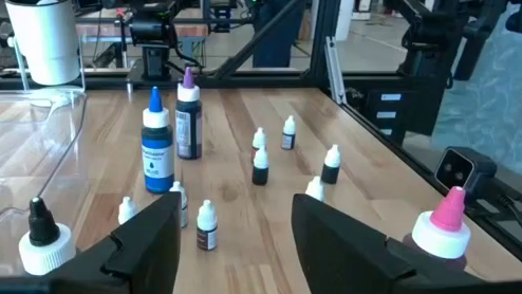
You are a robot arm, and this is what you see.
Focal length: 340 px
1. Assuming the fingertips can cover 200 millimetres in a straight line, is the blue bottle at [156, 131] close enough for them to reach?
nope
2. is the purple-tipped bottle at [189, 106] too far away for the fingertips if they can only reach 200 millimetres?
yep
